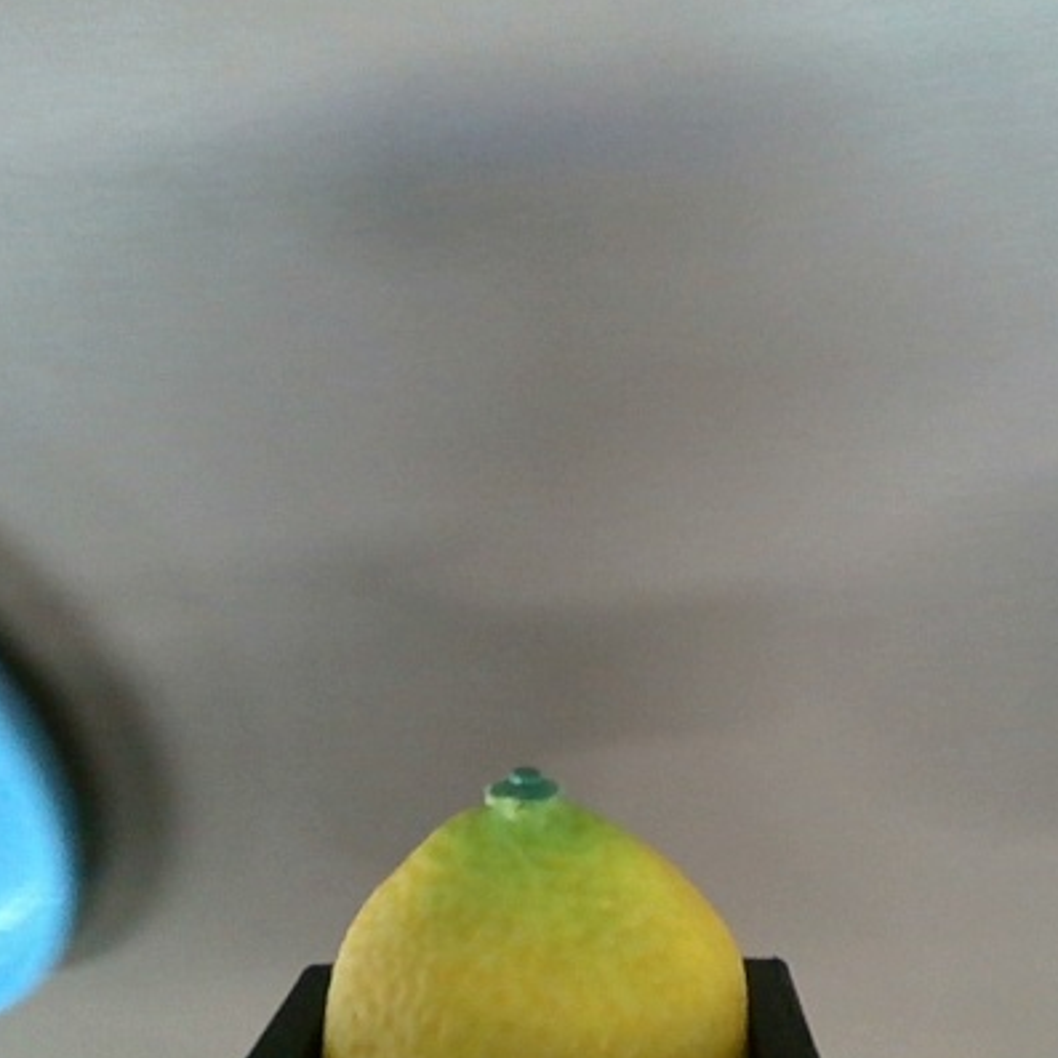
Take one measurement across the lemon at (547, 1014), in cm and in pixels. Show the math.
Actual size: about 5.2 cm
Edge pixels: (326, 1014), (744, 1014)
Apparent size = 744 - 326 = 418 px
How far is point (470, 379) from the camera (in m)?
0.236
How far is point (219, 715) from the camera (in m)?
0.295
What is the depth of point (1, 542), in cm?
27.8
